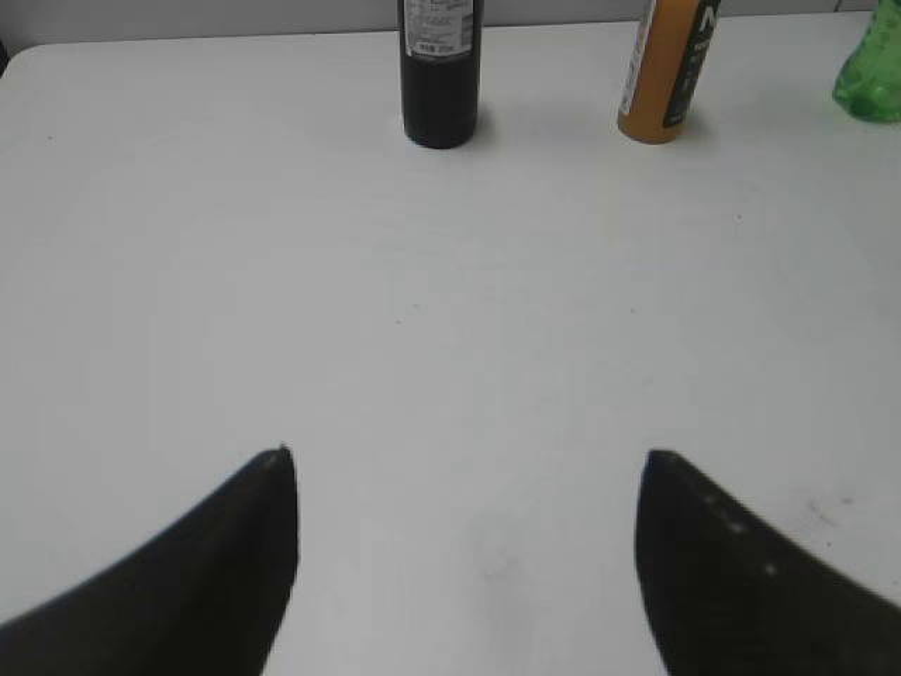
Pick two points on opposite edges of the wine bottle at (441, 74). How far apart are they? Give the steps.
Real span ~ 6.0 cm
Edges: (400, 74), (479, 74)
Apparent span = 479 - 400 = 79 px
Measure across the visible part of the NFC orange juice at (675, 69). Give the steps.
Real span ~ 5.2 cm
Edges: (633, 56), (699, 77)
Apparent span = sqrt((699 - 633)**2 + (77 - 56)**2) = 69 px
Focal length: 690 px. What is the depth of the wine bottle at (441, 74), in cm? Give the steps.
Depth = focal length * real span / apparent span = 690 * 6.0 / 79 = 52.4 cm
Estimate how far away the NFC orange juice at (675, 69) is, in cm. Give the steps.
Depth = focal length * real span / apparent span = 690 * 5.2 / 69 = 52.0 cm
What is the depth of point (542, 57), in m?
0.66
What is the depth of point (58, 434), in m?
0.39
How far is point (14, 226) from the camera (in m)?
0.49
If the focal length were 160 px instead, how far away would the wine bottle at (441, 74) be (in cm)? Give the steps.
Depth = focal length * real span / apparent span = 160 * 6.0 / 79 = 12.2 cm
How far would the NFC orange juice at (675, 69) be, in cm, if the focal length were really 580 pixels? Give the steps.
Depth = focal length * real span / apparent span = 580 * 5.2 / 69 = 43.7 cm
